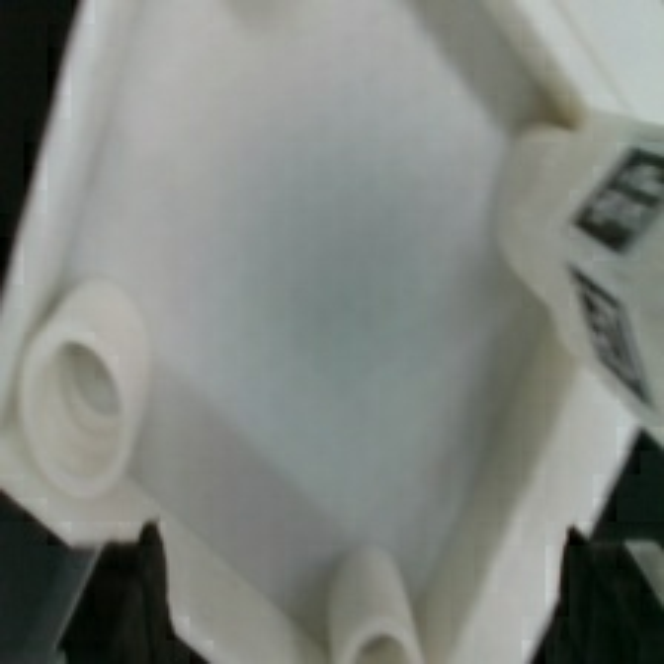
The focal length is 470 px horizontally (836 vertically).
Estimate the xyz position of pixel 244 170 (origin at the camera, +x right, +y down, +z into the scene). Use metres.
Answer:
(-0.033, -0.031, 0.165)

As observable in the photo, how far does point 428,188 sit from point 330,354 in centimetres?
5.1

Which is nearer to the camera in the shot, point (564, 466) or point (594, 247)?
point (594, 247)

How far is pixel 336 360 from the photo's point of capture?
0.597 feet

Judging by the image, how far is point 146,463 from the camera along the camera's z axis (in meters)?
0.18

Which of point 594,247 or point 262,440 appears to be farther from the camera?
point 262,440

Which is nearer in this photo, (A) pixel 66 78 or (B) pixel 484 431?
(A) pixel 66 78

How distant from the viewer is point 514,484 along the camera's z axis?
0.560 feet

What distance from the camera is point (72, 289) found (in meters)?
0.16

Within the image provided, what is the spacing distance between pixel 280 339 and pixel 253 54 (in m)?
0.06

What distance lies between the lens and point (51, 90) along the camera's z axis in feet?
0.51

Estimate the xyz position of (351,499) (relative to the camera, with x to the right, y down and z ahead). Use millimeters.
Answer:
(6, 40, 192)

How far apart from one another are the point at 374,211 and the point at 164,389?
3.41 inches

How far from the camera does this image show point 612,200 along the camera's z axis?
0.12 meters

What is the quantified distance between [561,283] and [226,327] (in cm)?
11.3

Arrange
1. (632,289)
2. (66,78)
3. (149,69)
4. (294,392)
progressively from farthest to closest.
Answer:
1. (294,392)
2. (149,69)
3. (66,78)
4. (632,289)

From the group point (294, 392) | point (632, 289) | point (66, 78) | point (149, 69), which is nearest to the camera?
point (632, 289)

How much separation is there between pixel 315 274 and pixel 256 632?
0.267 ft

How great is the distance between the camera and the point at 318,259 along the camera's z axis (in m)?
0.17

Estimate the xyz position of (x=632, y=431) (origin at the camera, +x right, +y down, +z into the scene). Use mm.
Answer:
(106, 21, 169)

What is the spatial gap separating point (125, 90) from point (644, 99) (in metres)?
0.17

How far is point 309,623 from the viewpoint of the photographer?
199 mm

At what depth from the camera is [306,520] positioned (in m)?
0.19
